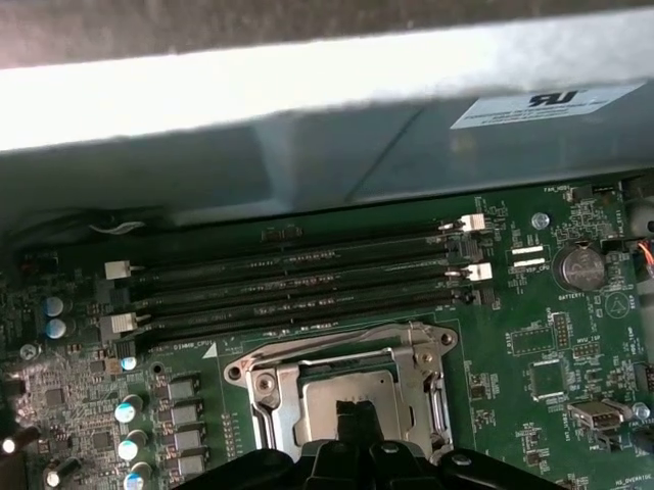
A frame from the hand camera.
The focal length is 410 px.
Find the depth of the dull silver-grey square cpu at <349, 392>.
1. 94 mm
2. 303 mm
3. 169 mm
=> 3.
Tell me how far it is between the cpu cover at <342, 361> and the dull silver-grey square cpu at <349, 392>. (Unit: millimetres)
=> 13 mm
How far into the scene is the green circuit board at <531, 338>, counting from the camera?
1. 319 mm
2. 184 mm
=> 2.
Give me the range from the camera to the cpu cover at <342, 361>.
1. 360 mm
2. 754 mm
3. 172 mm
4. 82 mm
=> 3.
How far away does the spot at pixel <436, 322> sit from the point where this was shot?
1. 181 mm
2. 323 mm
3. 579 mm
4. 1036 mm
=> 1.
